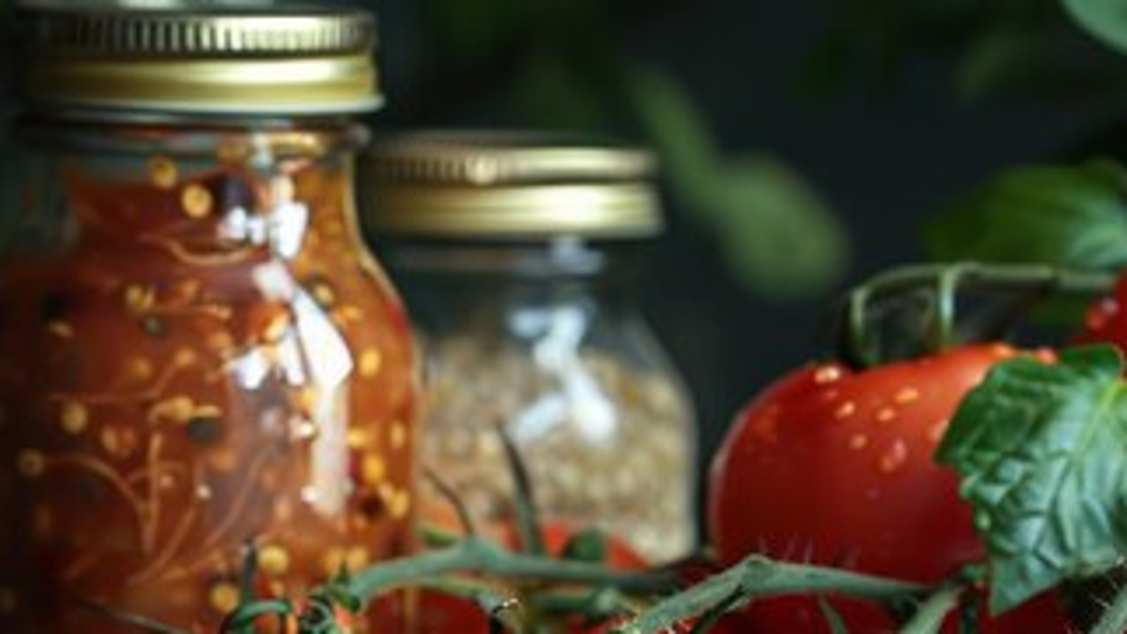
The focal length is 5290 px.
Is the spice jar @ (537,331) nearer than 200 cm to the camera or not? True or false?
True
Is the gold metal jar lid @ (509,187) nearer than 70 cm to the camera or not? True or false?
False
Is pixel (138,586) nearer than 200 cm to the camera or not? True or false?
True
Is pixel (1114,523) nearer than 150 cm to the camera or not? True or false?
True
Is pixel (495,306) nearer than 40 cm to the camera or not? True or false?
False
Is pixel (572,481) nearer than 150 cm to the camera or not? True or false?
True
